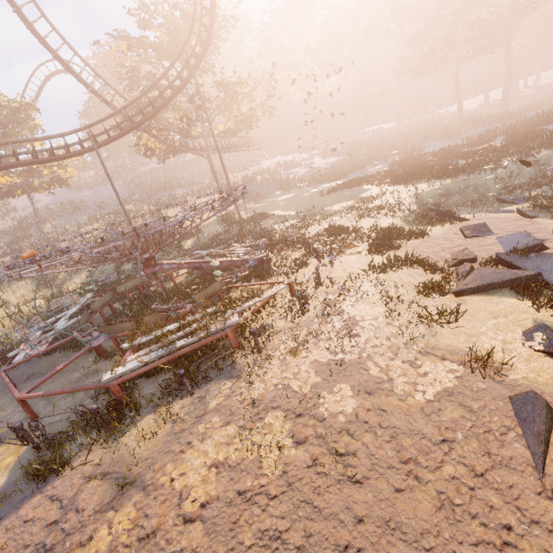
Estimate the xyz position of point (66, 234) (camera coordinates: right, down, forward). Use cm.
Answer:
(-2786, -560, 3769)

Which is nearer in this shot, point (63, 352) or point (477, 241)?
point (477, 241)

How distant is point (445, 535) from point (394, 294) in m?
5.96

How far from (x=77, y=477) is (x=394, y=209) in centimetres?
1671

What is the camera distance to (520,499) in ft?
12.5

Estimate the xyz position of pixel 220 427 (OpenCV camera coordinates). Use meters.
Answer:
(-1.13, 3.05, 5.79)

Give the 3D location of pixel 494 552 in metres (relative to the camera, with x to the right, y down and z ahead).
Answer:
(2.56, 3.25, 3.43)

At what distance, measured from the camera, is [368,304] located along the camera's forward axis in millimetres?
8510

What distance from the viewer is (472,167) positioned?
677 inches

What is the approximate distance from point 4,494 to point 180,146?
30779 mm

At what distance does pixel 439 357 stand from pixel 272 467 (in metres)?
4.22

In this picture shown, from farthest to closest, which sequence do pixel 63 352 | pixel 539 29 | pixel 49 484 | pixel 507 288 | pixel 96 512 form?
pixel 539 29, pixel 63 352, pixel 507 288, pixel 49 484, pixel 96 512

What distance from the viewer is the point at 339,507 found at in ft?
13.1

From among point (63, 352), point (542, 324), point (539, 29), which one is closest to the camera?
point (542, 324)

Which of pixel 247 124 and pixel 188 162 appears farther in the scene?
pixel 188 162

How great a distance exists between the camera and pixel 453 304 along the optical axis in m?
7.99

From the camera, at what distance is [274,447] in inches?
198

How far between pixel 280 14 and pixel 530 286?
60.9 metres

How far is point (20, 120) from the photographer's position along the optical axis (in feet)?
101

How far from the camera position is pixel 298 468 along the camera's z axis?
4.62 m

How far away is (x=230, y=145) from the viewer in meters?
36.2

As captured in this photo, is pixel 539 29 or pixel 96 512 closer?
pixel 96 512

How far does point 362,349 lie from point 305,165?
43.9m
